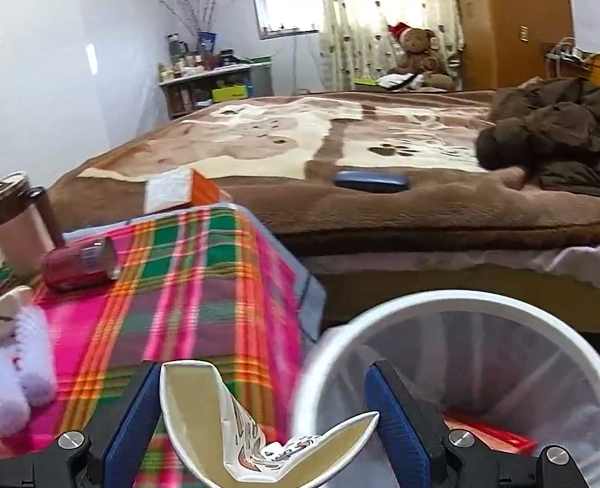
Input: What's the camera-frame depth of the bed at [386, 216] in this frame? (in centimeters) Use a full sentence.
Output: The bed at [386, 216] sits 56.0 cm from the camera.
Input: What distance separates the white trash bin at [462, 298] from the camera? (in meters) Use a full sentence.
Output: The white trash bin at [462, 298] appears at a camera distance of 0.283 m.
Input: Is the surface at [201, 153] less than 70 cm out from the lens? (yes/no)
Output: No.
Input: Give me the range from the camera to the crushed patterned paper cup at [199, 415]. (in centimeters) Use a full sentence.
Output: From the viewpoint of this photo, the crushed patterned paper cup at [199, 415] is 9.8 cm away.
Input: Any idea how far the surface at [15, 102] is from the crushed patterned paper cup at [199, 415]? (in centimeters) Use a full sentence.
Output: The direct distance between the surface at [15, 102] and the crushed patterned paper cup at [199, 415] works out to 177.5 cm.
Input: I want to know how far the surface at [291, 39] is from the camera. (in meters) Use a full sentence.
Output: The surface at [291, 39] lies at roughly 2.390 m from the camera.
